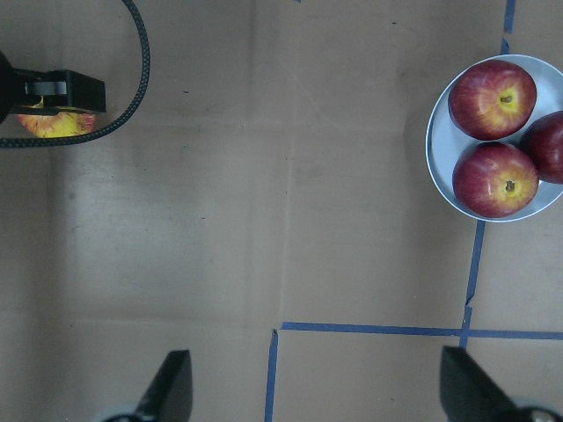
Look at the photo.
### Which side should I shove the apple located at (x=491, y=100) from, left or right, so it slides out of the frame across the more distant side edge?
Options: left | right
right

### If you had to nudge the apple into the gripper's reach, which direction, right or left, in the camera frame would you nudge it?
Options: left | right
left

